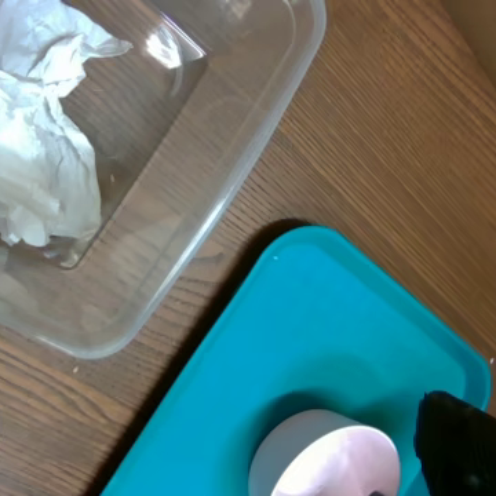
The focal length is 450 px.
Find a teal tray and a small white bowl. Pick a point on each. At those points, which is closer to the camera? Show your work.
Teal tray: at (324, 339), depth ≈ 34.8 cm
Small white bowl: at (324, 455), depth ≈ 31.0 cm
Comparison: 31.0 < 34.8
Closer: small white bowl
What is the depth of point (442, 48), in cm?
34.4
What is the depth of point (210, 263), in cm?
30.2
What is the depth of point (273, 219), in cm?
31.5
